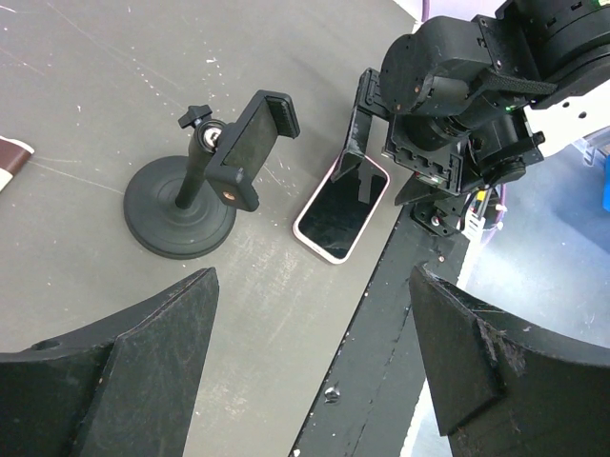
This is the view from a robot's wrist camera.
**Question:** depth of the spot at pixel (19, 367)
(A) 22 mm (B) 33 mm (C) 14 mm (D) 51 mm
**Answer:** D

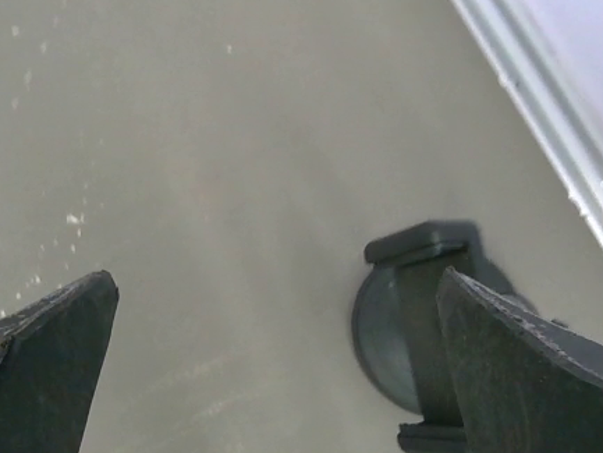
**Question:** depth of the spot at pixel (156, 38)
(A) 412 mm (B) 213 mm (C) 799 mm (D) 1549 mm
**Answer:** A

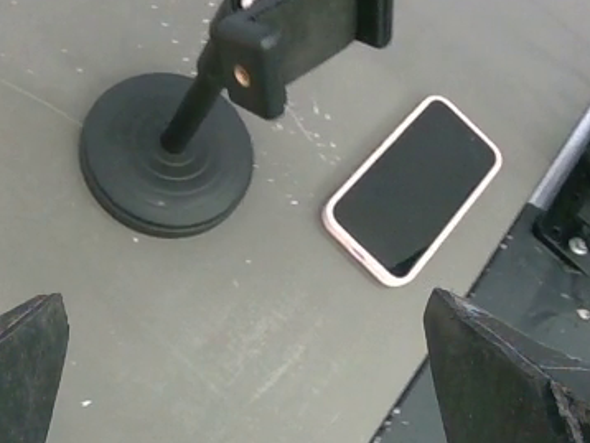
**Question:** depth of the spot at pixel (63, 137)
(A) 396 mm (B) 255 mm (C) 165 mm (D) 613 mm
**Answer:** A

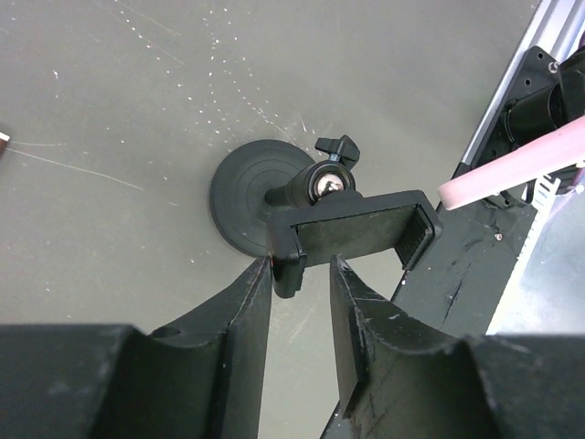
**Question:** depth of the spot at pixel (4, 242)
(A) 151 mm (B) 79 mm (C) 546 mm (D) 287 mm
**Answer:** D

